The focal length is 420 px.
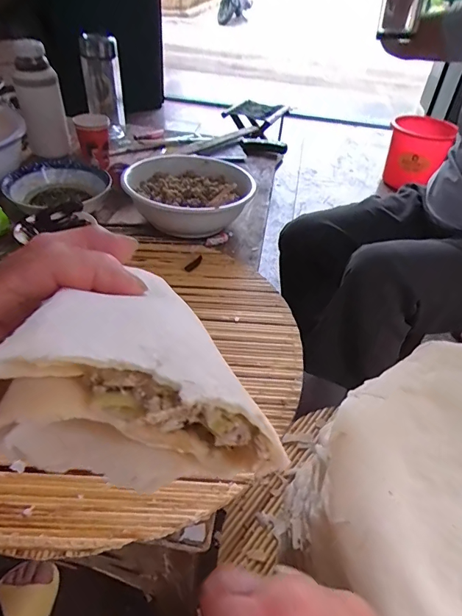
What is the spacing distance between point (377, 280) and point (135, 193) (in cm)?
43.8

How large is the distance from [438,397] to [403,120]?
2.204m

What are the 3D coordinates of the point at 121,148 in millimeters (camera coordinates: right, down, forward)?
(-288, -421, 1098)

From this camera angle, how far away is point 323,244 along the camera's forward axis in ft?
3.080

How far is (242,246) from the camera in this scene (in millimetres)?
721

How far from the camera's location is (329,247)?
36.98 inches

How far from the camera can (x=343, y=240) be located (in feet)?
3.011

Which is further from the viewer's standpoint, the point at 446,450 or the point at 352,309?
the point at 352,309

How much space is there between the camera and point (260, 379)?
47.1cm

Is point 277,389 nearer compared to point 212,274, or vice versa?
point 277,389

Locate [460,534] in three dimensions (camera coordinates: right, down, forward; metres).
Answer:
(0.172, 0.170, 0.312)

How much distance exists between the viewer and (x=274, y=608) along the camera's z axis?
0.086 m

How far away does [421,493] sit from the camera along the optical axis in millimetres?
333

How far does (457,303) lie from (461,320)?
2.68 inches

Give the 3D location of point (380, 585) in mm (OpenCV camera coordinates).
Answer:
(104, 194, 291)

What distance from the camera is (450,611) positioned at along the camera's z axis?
0.279m

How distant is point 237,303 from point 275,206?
1578mm

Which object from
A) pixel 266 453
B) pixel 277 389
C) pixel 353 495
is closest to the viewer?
pixel 266 453

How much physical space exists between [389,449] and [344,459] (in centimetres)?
3.9

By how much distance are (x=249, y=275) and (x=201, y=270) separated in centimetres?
7.4

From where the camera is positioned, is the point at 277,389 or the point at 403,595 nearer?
the point at 403,595

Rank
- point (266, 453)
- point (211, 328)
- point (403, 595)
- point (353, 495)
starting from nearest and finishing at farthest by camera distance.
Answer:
1. point (266, 453)
2. point (403, 595)
3. point (353, 495)
4. point (211, 328)

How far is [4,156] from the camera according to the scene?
0.812 m
